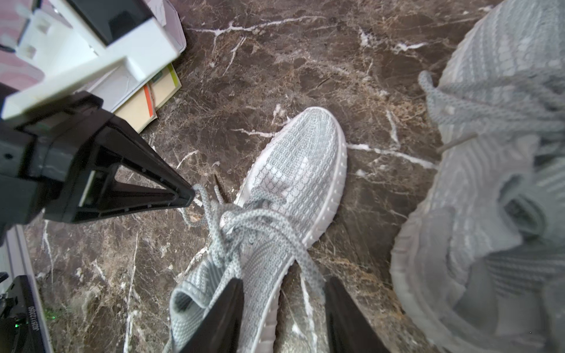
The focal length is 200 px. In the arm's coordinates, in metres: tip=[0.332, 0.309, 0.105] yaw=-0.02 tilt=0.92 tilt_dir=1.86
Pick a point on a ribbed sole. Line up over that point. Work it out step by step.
Ribbed sole: at (263, 341)
Going straight down, the gripper lands at: (320, 279)
Gap right in the image ≈ -0.040 m
Gap up in the image ≈ -0.039 m
Image right, in the arm's axes = (cos(yaw), sin(yaw)) = (cos(-0.02), sin(-0.02)) = (1.000, -0.020)
Image up, in the arm's axes = (-sin(yaw), cos(yaw)) = (0.020, 1.000)
Move = gap right × image right + gap up × image up = -0.040 × (1.000, -0.020) + (-0.039) × (0.020, 1.000) = (-0.041, -0.038) m
Target = tip + move = (0.332, 0.309) + (-0.041, -0.038) = (0.291, 0.271) m
Length of the move = √((-0.041)² + (-0.038)²) = 0.056 m
Lined up to begin with (within 0.02 m)? 0.056 ≥ 0.02, so no
